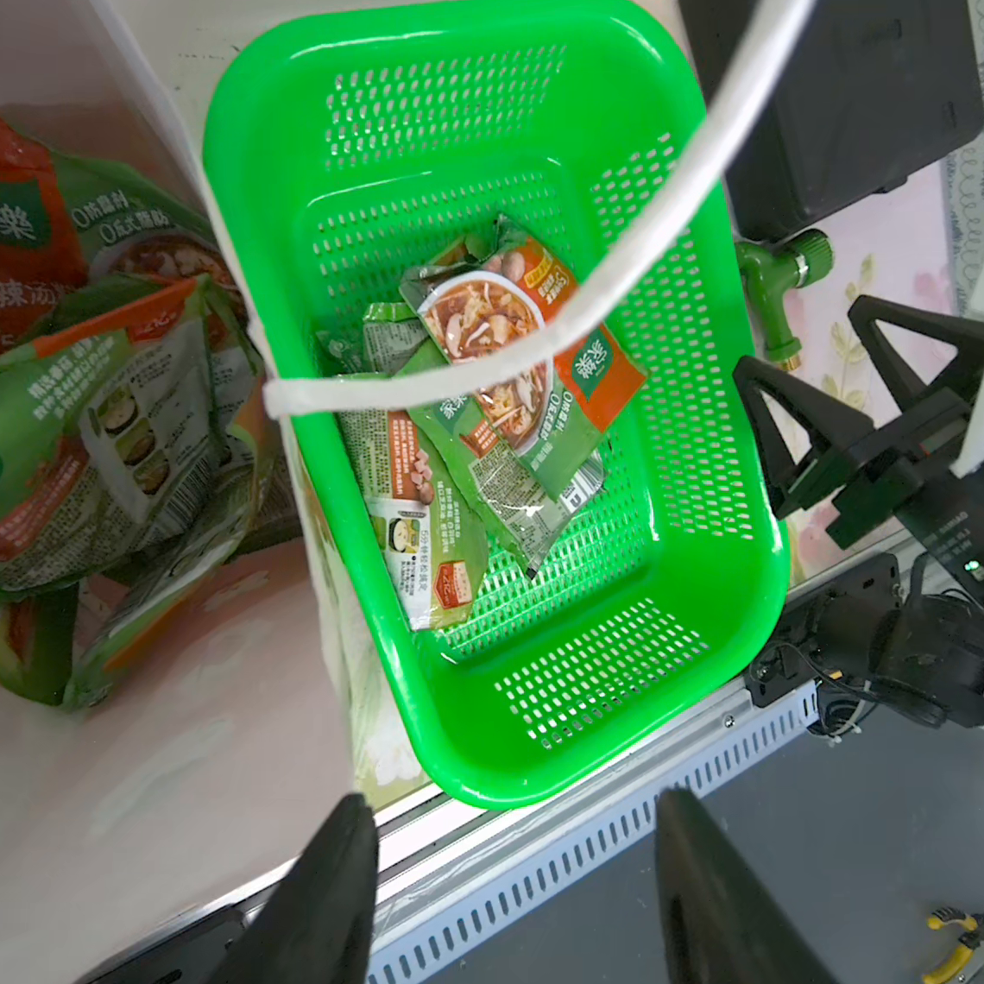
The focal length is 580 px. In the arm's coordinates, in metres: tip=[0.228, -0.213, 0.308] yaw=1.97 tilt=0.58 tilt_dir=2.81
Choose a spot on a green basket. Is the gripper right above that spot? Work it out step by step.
Green basket: at (392, 125)
Spot straight below the gripper: (358, 600)
Error right in the picture ≈ 0.030 m
Error up in the picture ≈ 0.224 m
Picture right, in the arm's axes = (cos(yaw), sin(yaw)) = (cos(1.97), sin(1.97)) = (-0.389, 0.921)
Picture up, in the arm's axes = (-sin(yaw), cos(yaw)) = (-0.921, -0.389)
Move = error right × picture right + error up × picture up = 0.030 × (-0.389, 0.921) + 0.224 × (-0.921, -0.389) = (-0.218, -0.060) m
Goal = tip + move = (0.228, -0.213) + (-0.218, -0.060) = (0.010, -0.273) m
Length of the move = √((-0.218)² + (-0.060)²) = 0.226 m
Lined up (within 0.02 m)? 0.226 ≥ 0.02, so no
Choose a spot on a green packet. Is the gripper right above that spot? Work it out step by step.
Green packet: at (53, 463)
Spot straight below the gripper: (358, 600)
Error right in the picture ≈ -0.107 m
Error up in the picture ≈ 0.056 m
Picture right, in the arm's axes = (cos(yaw), sin(yaw)) = (cos(1.97), sin(1.97)) = (-0.389, 0.921)
Picture up, in the arm's axes = (-sin(yaw), cos(yaw)) = (-0.921, -0.389)
Move = error right × picture right + error up × picture up = -0.107 × (-0.389, 0.921) + 0.056 × (-0.921, -0.389) = (-0.010, -0.120) m
Goal = tip + move = (0.228, -0.213) + (-0.010, -0.120) = (0.218, -0.333) m
Length of the move = √((-0.010)² + (-0.120)²) = 0.120 m
Lined up (within 0.02 m)? 0.120 ≥ 0.02, so no
